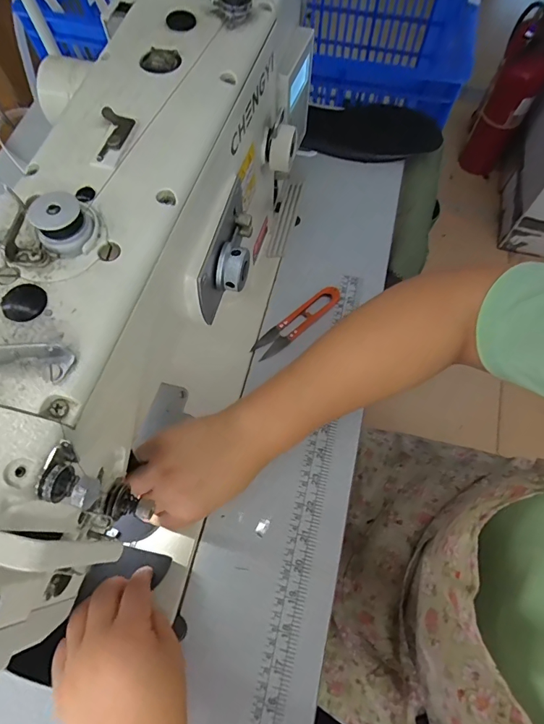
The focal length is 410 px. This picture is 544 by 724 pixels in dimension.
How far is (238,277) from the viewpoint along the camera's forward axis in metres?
0.32

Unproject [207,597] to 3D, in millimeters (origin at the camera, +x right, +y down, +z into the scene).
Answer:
(-55, 204, 357)

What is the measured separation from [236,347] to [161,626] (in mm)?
259

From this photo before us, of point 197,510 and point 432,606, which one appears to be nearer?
point 197,510

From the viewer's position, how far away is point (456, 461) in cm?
56.3

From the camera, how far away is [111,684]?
0.860ft

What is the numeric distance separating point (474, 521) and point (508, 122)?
2.01 m

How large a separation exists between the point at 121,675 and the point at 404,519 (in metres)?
0.37

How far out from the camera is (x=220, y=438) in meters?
0.32

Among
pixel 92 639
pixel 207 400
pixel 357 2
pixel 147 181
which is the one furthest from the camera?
pixel 357 2

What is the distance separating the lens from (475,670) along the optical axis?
0.907ft

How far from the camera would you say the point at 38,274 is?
21.2cm

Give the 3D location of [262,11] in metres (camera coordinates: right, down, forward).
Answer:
(-0.007, -0.260, 0.306)

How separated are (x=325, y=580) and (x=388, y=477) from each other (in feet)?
0.77

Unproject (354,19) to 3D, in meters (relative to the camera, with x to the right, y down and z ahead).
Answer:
(0.174, -0.723, 0.870)

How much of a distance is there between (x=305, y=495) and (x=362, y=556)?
0.654 feet

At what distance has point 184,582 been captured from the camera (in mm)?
360

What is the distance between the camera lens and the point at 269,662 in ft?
1.11

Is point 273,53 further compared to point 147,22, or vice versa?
point 273,53

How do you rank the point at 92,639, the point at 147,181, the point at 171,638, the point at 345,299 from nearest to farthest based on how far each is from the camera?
1. the point at 147,181
2. the point at 92,639
3. the point at 171,638
4. the point at 345,299

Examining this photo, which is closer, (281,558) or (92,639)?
(92,639)

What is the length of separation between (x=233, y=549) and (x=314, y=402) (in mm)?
161

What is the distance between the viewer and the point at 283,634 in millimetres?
346
